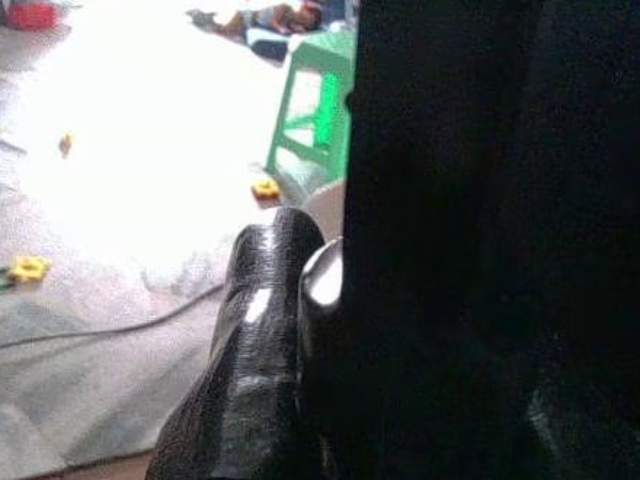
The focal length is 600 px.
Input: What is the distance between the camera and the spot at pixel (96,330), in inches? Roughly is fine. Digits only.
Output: 45
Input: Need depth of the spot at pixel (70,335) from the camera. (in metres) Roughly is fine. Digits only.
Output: 1.13
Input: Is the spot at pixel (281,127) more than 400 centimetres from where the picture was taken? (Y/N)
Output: N
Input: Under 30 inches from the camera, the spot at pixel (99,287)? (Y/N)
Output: N
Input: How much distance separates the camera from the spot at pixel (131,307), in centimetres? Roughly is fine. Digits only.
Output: 122
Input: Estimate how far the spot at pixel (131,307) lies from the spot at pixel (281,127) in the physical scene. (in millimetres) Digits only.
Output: 699
